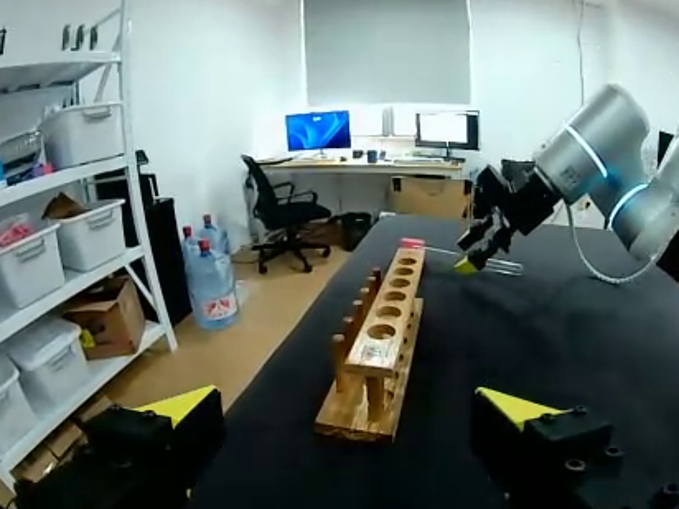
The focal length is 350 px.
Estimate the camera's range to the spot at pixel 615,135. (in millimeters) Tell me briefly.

In this image, the depth of the spot at pixel 615,135 is roughly 335 mm.

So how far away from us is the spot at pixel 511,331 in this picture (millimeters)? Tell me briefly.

Along the camera's viewing axis, the spot at pixel 511,331 is 394 mm out.

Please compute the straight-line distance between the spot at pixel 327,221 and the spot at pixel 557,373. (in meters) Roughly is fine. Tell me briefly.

Between the spot at pixel 327,221 and the spot at pixel 557,373, the distance is 2.94 m.

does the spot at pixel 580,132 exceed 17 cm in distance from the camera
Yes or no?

yes

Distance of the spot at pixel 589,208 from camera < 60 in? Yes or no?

no

